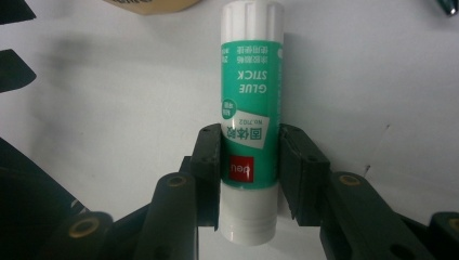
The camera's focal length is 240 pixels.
the green label at (250,56) grasp width: 1.9 centimeters
the green label at (250,56) tip-to-tip length: 4.9 centimeters
the green label at (250,56) to the glue stick at (252,29) dist: 0.8 centimeters
